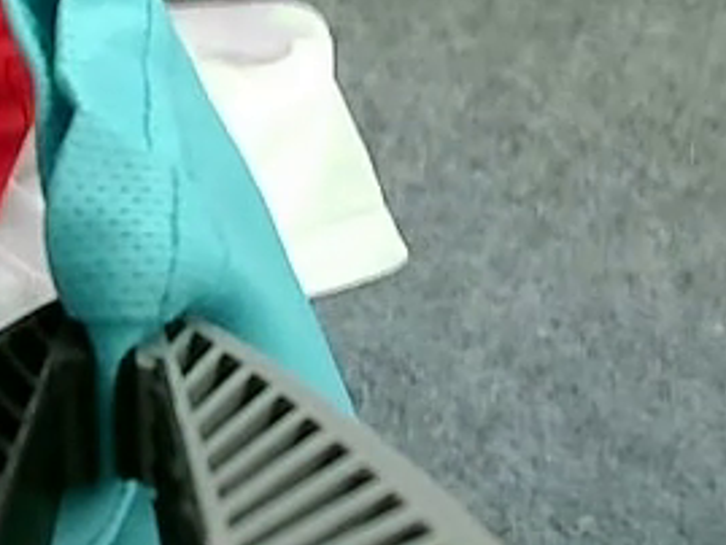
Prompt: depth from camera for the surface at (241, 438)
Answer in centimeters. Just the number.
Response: 10.9

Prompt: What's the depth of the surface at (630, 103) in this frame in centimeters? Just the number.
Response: 41.6

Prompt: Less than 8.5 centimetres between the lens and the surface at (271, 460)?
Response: no

